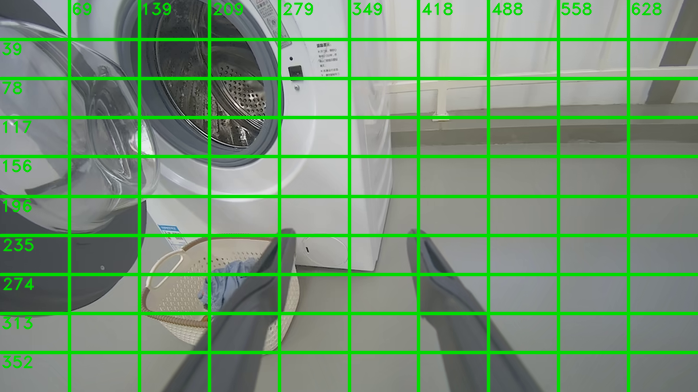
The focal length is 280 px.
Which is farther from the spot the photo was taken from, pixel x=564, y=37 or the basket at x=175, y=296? Pixel x=564, y=37.
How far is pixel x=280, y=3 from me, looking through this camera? About 0.383 m.
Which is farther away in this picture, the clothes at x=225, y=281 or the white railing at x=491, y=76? The white railing.
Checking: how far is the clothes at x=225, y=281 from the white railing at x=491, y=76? About 1.155 m.
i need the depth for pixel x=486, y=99 About 1.289 m.
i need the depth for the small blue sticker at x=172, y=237 About 0.741 m.
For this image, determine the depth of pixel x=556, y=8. About 0.984 m.
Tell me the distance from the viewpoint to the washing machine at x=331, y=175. About 0.517 m.
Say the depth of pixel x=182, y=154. About 0.590 m.
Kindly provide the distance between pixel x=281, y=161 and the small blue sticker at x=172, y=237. About 0.431 m.
